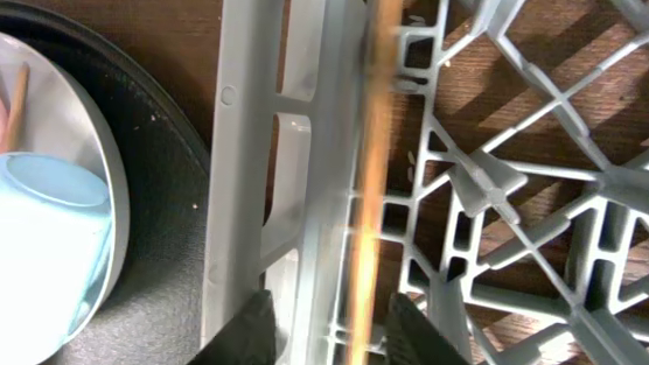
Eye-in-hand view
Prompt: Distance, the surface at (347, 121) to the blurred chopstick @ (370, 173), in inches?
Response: Around 1.0in, point to point.

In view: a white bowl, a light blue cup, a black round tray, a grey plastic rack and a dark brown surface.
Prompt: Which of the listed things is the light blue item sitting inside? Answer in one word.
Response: Bowl

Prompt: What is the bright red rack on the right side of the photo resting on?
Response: The rack is grey rather than red, and it rests on a dark brown wooden surface.

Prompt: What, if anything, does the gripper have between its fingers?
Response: A thin, orange-brown wooden stick is between the gripper's fingers.

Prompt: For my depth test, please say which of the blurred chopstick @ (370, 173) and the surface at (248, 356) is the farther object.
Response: I think the blurred chopstick @ (370, 173).

